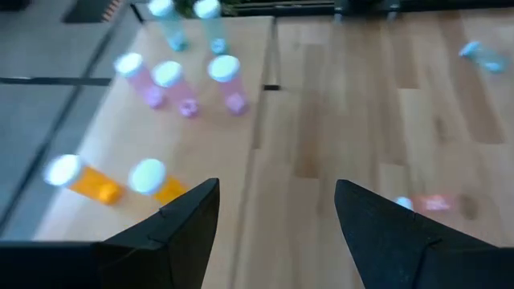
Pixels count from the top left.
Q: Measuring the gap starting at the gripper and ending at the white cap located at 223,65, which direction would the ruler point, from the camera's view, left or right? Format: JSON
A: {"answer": "left"}
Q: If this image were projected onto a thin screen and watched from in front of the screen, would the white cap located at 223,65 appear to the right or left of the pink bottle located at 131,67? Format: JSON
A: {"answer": "right"}
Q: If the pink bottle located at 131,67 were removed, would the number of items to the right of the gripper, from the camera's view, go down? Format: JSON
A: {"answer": "no"}
